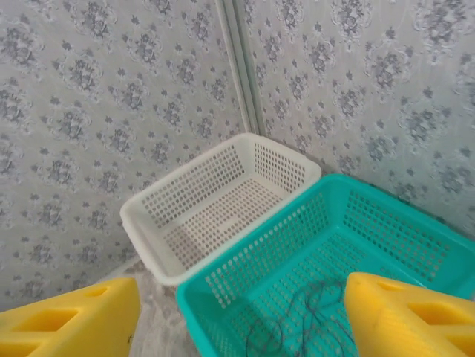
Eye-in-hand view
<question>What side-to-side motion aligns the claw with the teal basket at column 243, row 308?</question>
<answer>Right: 0.008 m</answer>
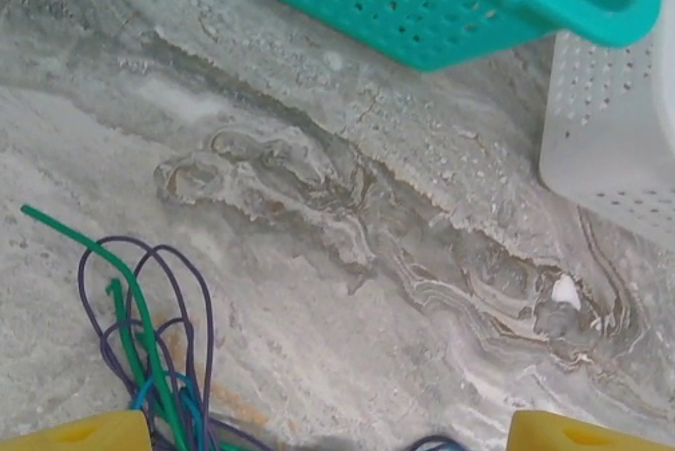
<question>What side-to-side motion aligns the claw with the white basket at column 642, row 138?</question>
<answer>Right: 0.129 m</answer>
